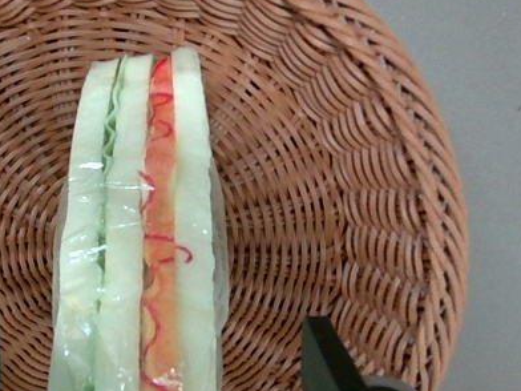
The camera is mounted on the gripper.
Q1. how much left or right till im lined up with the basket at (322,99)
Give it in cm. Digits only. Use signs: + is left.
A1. -6.7

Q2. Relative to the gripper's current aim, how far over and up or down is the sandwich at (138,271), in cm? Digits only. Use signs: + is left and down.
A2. 0.4, -1.9

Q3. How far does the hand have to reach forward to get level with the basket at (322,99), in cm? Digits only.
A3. 6.6

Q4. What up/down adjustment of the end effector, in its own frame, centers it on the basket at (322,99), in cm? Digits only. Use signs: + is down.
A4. -6.8

